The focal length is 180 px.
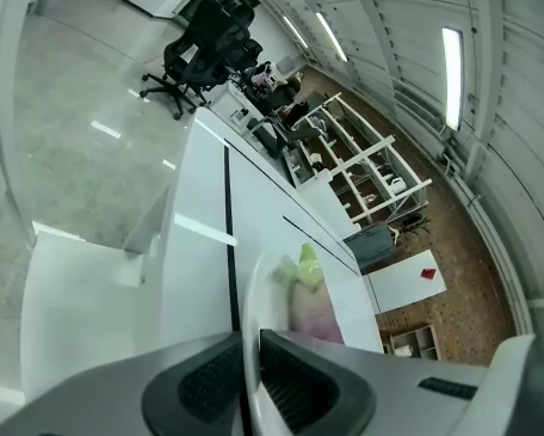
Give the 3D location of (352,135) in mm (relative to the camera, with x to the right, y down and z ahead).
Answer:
(1835, -1898, 3900)

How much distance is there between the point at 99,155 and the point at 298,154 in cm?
411.9

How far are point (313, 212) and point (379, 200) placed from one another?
307.1cm

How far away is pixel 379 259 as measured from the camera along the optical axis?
2.325m

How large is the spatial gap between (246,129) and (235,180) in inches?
105.69

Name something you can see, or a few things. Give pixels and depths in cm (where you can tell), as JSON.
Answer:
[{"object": "plate", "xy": [258, 324]}, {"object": "eggplant", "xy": [314, 306], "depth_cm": 12.0}]

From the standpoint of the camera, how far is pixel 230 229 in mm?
146

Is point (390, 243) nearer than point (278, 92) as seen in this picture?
Yes

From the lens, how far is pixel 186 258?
9.7cm

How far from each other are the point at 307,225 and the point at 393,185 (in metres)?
2.841

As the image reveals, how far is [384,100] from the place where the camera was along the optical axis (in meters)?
3.535

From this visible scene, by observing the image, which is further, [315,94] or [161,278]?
[315,94]

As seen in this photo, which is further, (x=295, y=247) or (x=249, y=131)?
(x=249, y=131)

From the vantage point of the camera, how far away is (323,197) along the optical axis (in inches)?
20.68

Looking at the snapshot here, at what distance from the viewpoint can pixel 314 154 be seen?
11.577 ft

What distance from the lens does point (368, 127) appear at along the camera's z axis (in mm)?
3151

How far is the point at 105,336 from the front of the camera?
0.217m

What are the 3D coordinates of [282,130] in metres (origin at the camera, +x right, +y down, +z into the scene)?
(0.128, -1.019, 2.055)
